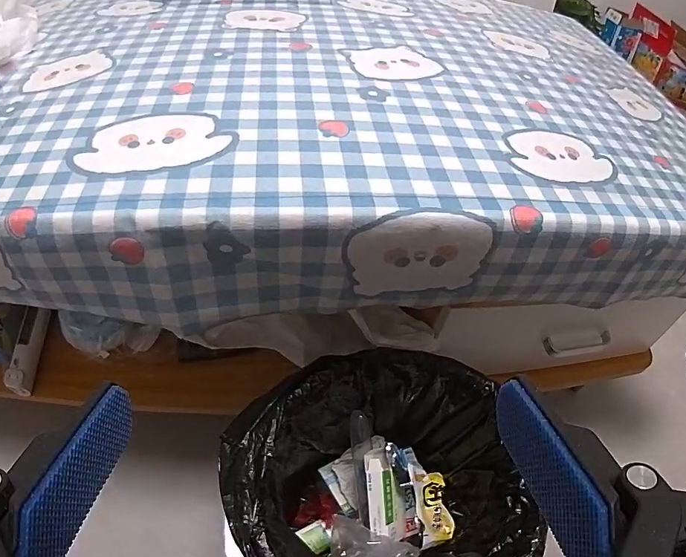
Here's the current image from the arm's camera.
From where the camera stands, is the yellow wrapper at column 437, row 506 or the blue checked cloth at column 287, row 131 closer? Use a full sentence. Answer: Between the yellow wrapper at column 437, row 506 and the blue checked cloth at column 287, row 131, the one closer to the camera is the blue checked cloth.
What's the depth of the white-green box at column 380, row 491 in this frame? I need it in inches. Use a full sentence. Answer: The z-distance from the camera to the white-green box at column 380, row 491 is 18.0 in.
What's the length of the vector from the black bag at column 264, row 517 to the blue checked cloth at column 287, row 131? I need it in inches. Reply in plain English. Answer: Straight-line distance, the black bag at column 264, row 517 to the blue checked cloth at column 287, row 131: 12.2 in.
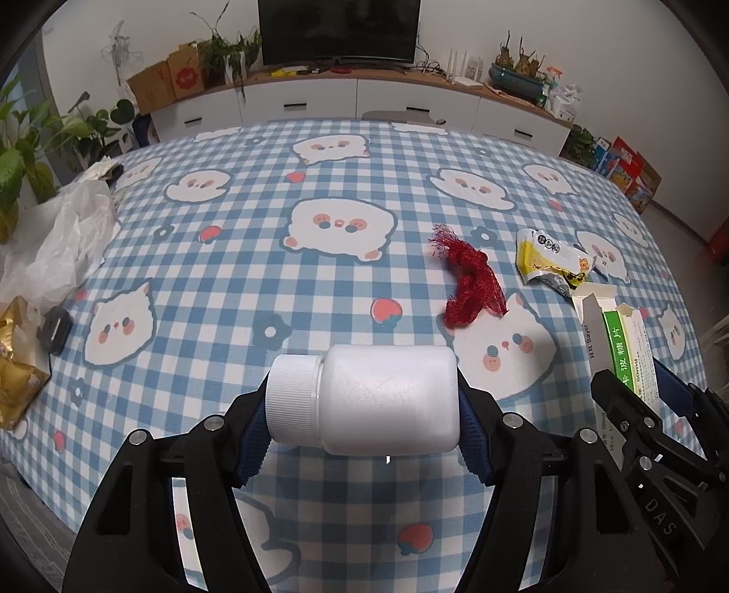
From where the camera stands, is the checked tablecloth at column 319, row 292 or the point at column 310, row 490 closer? Use a full sentence. Answer: Between the checked tablecloth at column 319, row 292 and the point at column 310, row 490, the one closer to the camera is the point at column 310, row 490.
What's the depth of the yellow wrapper at column 551, row 262 in this frame? I need it in inches. Use a full sentence. Answer: The z-distance from the camera to the yellow wrapper at column 551, row 262 is 9.2 in.
What's the length of the vector from the point at column 182, row 505 to the yellow wrapper at column 551, row 262? I need it in inches. Reply in plain English. Answer: Straight-line distance, the point at column 182, row 505 to the yellow wrapper at column 551, row 262: 14.8 in.
